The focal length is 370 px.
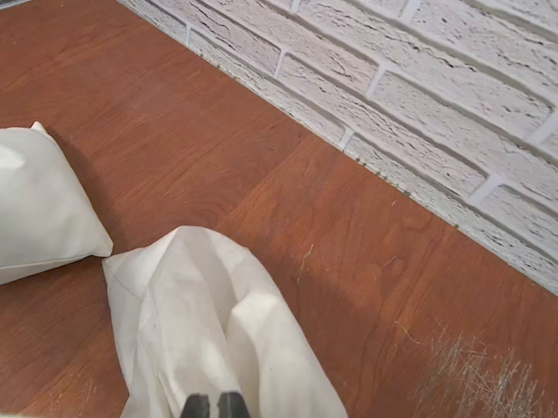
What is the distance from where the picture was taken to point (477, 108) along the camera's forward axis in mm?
449

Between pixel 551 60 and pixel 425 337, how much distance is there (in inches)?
10.79

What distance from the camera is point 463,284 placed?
17.98 inches

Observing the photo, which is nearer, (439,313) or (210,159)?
(439,313)

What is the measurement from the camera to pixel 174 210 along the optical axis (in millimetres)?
408

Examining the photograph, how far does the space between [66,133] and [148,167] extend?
118mm

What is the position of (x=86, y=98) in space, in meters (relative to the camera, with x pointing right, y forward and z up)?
(-0.272, 0.479, 0.146)

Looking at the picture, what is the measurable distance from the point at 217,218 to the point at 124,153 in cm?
14.6

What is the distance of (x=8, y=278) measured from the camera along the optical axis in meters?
0.29

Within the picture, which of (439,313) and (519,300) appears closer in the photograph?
(439,313)

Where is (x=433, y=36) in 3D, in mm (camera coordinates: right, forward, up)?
(162, 431, 174)

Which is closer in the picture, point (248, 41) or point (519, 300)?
point (519, 300)

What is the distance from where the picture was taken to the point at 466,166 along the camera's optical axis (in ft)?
1.60

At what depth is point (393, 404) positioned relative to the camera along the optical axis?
35.0cm

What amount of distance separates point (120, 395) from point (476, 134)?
1.479 ft

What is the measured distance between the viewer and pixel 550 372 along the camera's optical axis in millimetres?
418

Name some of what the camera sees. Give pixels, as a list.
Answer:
- sack [222,317]

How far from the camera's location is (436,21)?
421 millimetres
